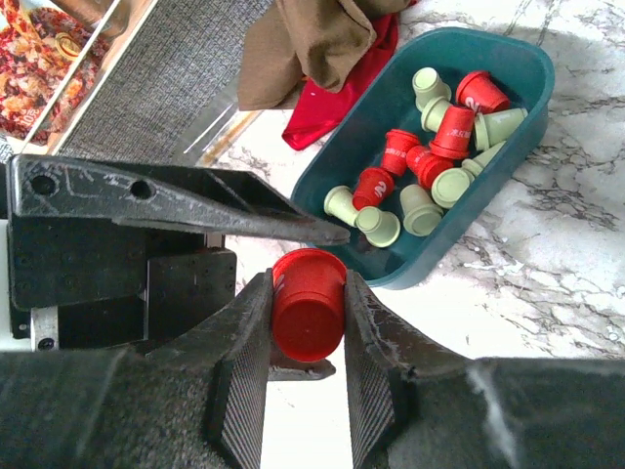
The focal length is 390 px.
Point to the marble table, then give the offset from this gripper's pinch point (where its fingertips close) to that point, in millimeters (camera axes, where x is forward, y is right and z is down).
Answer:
(547, 254), offset (152, 190, -4)

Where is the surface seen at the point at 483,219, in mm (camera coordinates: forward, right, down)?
(341, 151, -15)

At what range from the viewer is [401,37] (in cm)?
47.7

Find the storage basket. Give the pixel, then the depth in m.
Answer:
[516, 61], 0.322 m

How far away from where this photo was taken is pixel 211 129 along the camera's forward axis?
0.59 meters

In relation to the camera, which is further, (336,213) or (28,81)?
(28,81)

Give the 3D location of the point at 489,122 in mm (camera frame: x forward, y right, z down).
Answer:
(331, 152, -99)

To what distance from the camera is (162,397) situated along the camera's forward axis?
44 millimetres

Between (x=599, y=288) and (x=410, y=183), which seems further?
(x=410, y=183)

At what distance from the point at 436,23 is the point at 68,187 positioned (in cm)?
45.8

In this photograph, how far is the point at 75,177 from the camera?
0.14 metres

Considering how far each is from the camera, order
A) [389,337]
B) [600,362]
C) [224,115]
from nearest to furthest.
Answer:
[600,362] < [389,337] < [224,115]

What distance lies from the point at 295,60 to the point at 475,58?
0.23 meters

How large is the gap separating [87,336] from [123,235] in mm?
49

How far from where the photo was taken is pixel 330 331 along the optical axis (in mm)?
123

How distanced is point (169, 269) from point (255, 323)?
10.6 cm

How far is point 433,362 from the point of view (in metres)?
0.07

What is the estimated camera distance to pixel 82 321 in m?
0.17

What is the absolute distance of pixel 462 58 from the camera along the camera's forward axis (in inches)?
14.53
